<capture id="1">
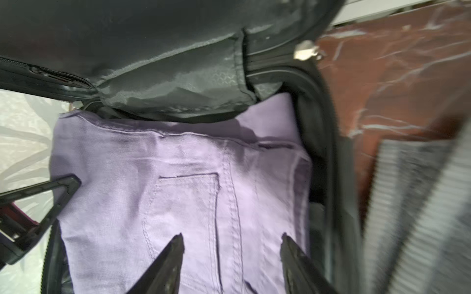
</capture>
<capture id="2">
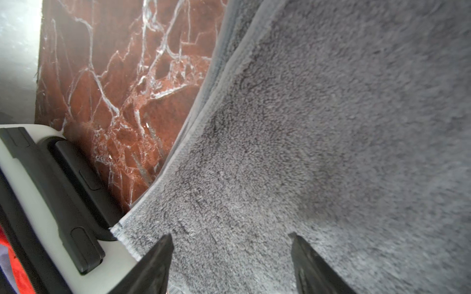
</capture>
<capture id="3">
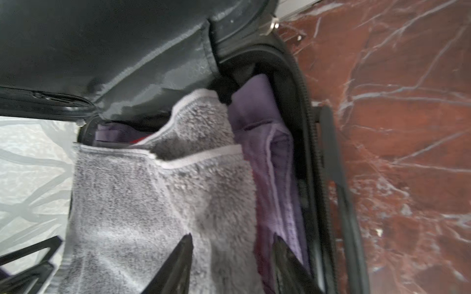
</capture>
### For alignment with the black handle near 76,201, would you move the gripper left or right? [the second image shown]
Left.

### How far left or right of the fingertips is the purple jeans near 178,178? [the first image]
64 millimeters to the left.

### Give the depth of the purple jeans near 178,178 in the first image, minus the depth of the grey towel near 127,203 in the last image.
38 millimeters.

